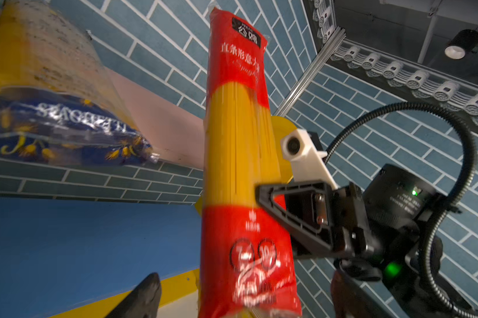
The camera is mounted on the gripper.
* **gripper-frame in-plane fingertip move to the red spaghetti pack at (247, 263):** 0.3 cm right, 2.5 cm down.
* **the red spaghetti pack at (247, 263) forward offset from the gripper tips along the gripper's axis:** 2.8 cm.
